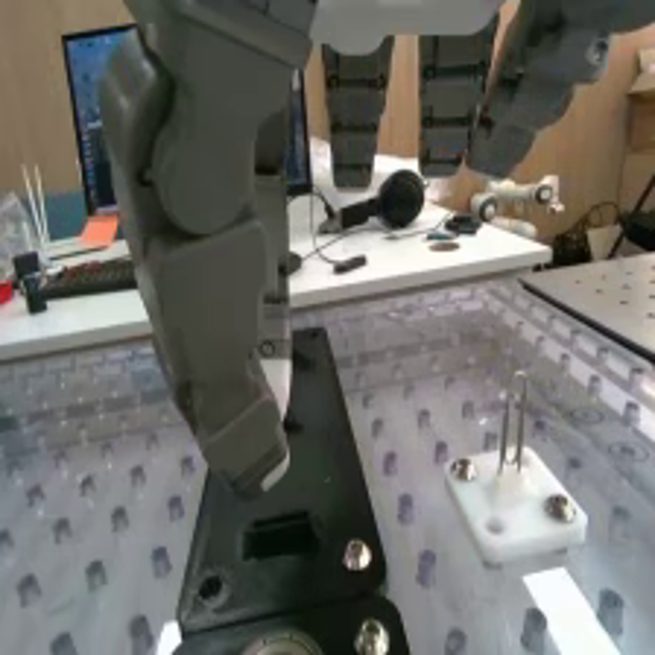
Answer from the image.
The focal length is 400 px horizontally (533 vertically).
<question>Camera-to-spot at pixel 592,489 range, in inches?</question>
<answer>6.3 in</answer>
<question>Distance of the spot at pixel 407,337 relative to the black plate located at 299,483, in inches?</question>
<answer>6.0 in</answer>
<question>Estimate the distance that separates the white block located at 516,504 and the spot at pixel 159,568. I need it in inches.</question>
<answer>5.4 in</answer>
